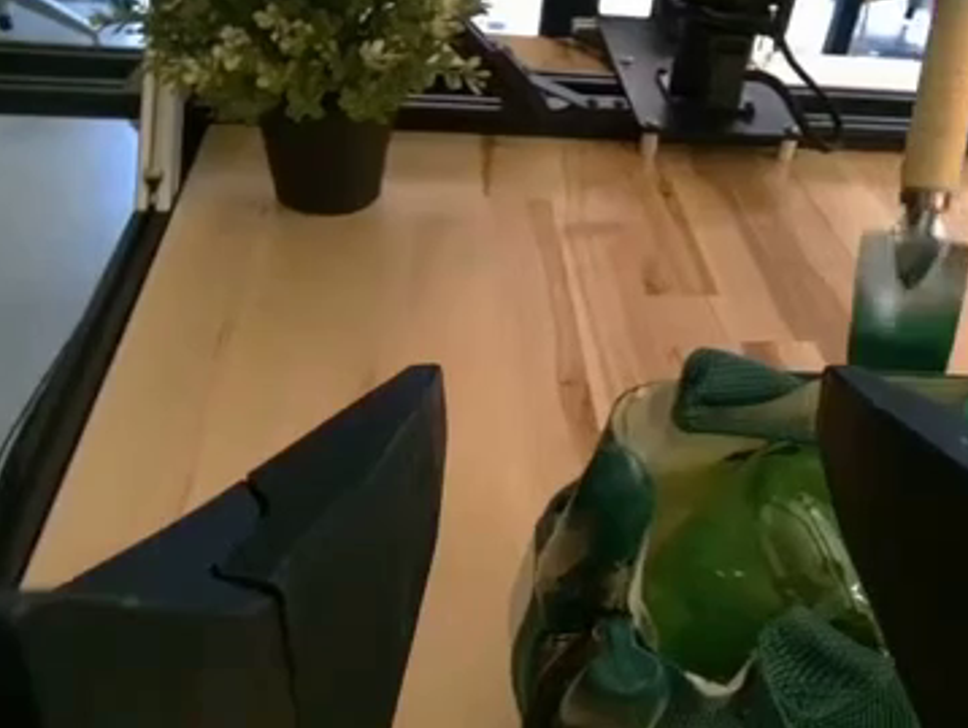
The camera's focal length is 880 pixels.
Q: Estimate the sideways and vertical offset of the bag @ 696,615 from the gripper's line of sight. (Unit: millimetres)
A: Just 17mm to the right and 86mm down.
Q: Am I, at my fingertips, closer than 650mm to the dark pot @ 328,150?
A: Yes
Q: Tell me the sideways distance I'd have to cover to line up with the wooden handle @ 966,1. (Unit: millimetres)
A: 96mm to the right, roughly.
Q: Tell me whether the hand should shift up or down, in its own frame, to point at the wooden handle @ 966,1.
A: Shift up.
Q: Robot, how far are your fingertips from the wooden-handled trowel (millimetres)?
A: The wooden-handled trowel is 173mm away.
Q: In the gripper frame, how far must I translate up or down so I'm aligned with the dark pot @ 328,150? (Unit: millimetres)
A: Move the gripper 66mm down.
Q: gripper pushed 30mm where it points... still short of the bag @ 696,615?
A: Yes
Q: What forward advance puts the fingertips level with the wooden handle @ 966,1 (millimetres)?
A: About 148mm.
